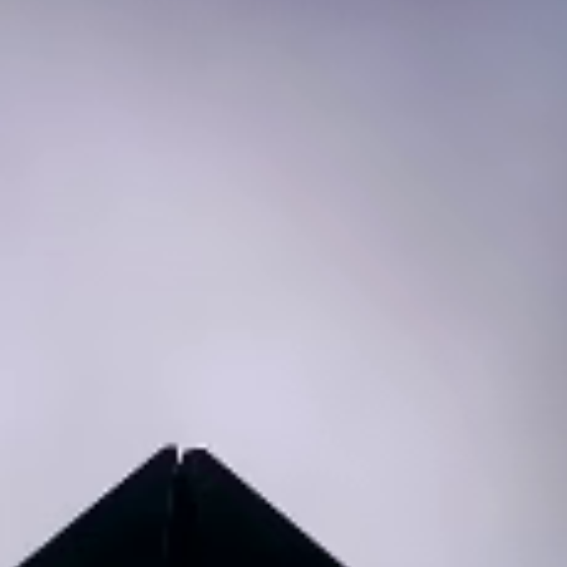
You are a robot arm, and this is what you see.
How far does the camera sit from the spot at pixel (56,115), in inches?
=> 15.2 in.
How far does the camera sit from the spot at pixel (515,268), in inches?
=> 16.7 in.
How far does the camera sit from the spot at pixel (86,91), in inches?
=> 15.3 in.
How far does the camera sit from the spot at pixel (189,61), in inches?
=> 15.7 in.
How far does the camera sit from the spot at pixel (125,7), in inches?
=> 15.5 in.
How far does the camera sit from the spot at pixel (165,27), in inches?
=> 15.6 in.
